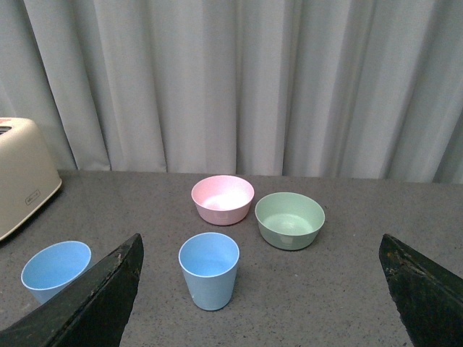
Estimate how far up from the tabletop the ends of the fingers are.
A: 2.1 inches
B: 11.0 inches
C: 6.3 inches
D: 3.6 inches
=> B
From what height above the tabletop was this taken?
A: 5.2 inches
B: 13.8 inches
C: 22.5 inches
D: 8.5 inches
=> B
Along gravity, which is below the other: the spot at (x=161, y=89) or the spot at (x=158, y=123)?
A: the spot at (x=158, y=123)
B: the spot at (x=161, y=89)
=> A
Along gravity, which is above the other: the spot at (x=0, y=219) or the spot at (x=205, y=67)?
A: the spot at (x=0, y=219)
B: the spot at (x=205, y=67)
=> B
